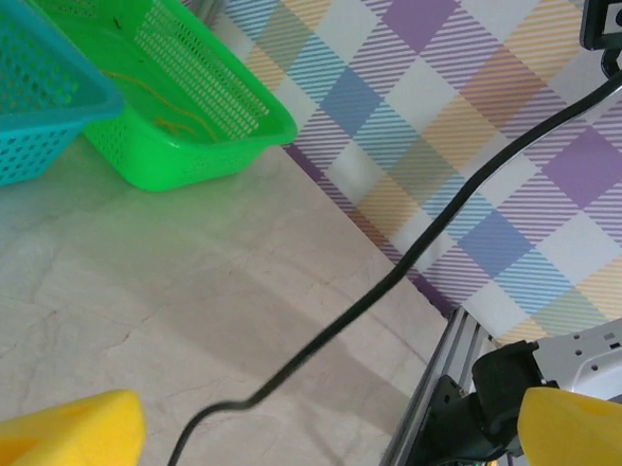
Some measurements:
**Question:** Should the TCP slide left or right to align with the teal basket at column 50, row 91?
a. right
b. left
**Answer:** b. left

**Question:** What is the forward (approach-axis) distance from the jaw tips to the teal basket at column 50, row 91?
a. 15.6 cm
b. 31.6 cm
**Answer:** b. 31.6 cm

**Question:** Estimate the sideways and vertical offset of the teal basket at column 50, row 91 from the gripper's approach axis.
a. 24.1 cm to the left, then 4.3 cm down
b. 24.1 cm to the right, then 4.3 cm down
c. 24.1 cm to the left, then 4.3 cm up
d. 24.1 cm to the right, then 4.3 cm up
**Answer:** c. 24.1 cm to the left, then 4.3 cm up

